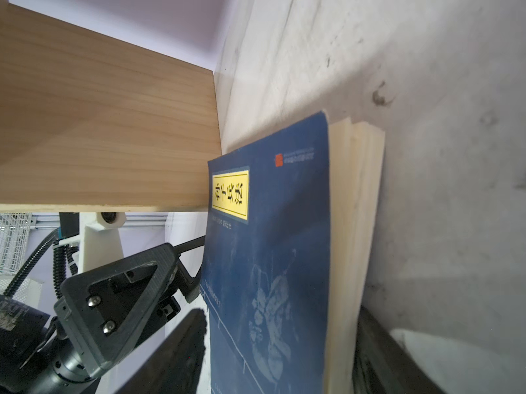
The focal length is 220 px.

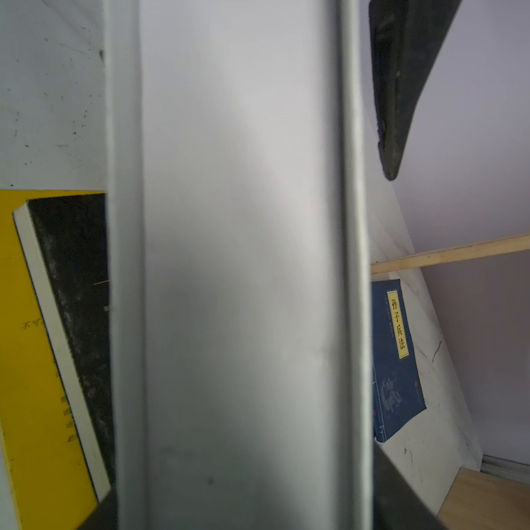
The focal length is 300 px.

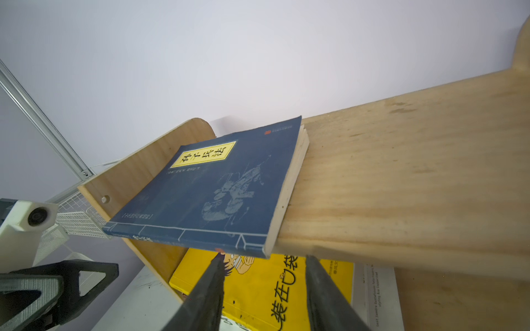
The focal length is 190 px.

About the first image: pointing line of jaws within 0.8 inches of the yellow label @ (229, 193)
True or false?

false

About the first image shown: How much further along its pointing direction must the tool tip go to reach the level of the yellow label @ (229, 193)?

3.7 inches

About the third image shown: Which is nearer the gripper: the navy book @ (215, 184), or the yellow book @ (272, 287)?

the navy book

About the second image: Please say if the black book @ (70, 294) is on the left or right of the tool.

left

